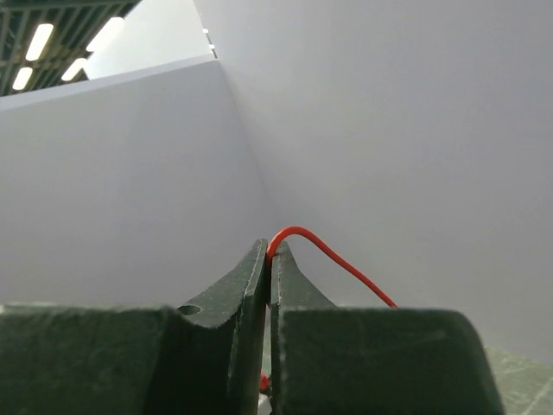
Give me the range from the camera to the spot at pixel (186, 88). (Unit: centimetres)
About 100.2 centimetres

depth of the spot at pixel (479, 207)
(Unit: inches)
About 28.4 inches

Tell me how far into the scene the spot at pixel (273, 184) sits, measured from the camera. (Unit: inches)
About 46.4 inches

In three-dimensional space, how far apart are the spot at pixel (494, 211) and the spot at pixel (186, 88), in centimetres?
About 86.4 centimetres

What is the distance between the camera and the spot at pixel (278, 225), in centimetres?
About 125.6 centimetres

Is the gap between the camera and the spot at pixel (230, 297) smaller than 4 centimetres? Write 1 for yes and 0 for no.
0

